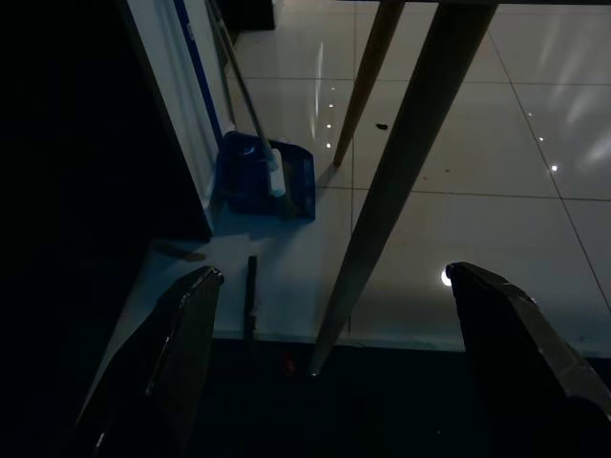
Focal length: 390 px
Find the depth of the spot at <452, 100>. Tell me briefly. 0.374 meters from the camera.
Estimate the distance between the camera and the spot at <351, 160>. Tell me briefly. Looks like 1.199 meters.
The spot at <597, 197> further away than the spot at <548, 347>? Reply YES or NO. YES
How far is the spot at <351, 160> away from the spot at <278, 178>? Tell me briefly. About 0.301 meters.
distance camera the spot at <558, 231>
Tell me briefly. Looks like 1.018 meters.
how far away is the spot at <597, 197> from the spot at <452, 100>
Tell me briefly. Roughly 0.970 meters in a straight line.
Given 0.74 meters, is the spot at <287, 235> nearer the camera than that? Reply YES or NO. NO
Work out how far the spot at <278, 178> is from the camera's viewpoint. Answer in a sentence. It's 0.995 meters away.
